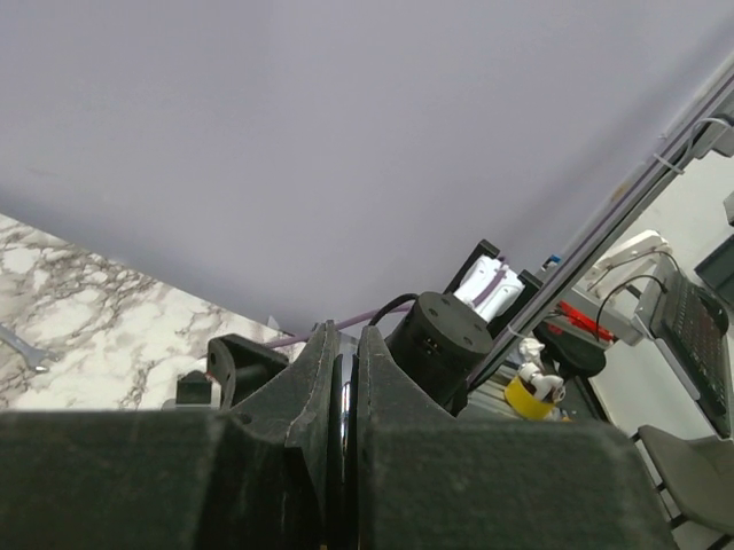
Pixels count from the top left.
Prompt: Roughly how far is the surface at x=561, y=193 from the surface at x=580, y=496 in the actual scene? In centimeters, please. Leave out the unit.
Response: 68.5

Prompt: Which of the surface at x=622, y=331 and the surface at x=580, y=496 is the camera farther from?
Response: surface at x=622, y=331

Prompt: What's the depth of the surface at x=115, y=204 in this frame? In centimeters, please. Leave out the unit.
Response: 68.6

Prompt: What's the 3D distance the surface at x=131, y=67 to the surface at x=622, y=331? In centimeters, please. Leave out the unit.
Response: 81.8

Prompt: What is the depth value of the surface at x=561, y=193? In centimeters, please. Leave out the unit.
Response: 64.8

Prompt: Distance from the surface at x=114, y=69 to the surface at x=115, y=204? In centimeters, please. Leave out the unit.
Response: 20.1

